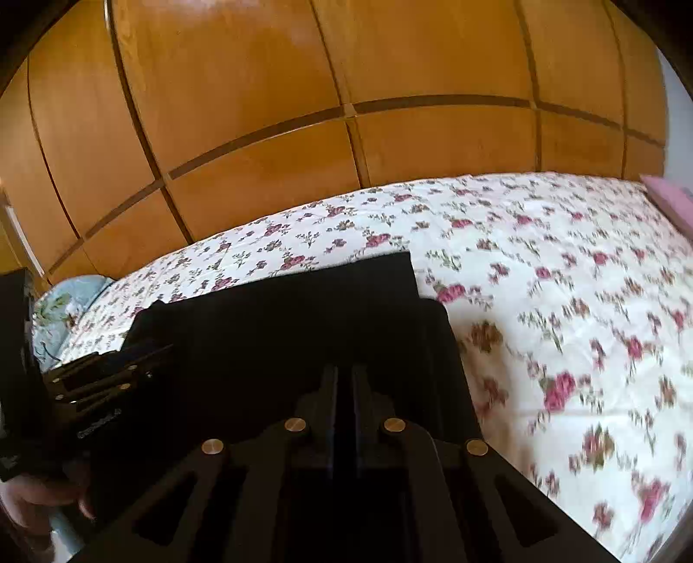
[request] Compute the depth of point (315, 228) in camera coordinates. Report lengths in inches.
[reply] approximately 13.6 inches
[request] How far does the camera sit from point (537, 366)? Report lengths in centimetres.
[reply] approximately 13.7 centimetres
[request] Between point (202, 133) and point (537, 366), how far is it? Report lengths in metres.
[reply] approximately 0.554 metres
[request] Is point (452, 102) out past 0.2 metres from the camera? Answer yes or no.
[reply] yes
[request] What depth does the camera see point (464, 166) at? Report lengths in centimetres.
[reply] approximately 40.5 centimetres
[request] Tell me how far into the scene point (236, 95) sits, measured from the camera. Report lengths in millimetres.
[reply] approximately 317 millimetres
